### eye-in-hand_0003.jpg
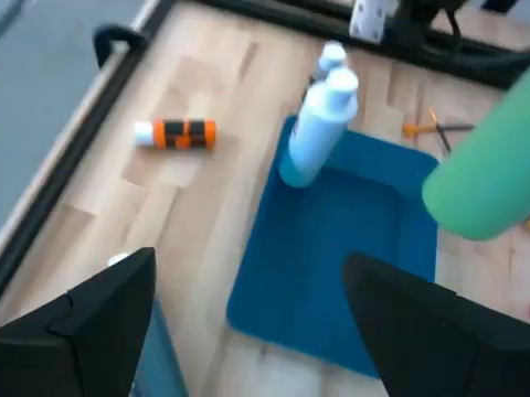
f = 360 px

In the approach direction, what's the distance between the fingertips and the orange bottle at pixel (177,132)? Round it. 0.34 m
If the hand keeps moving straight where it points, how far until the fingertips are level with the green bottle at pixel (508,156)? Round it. 0.04 m
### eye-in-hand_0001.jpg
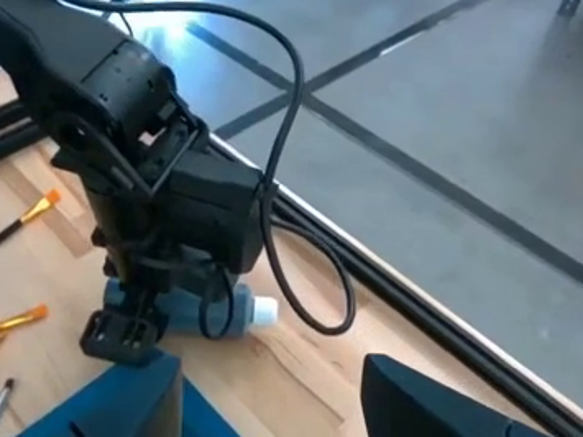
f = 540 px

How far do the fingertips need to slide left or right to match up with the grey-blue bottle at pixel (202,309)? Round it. 0.04 m left
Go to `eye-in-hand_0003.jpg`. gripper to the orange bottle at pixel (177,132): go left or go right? Left
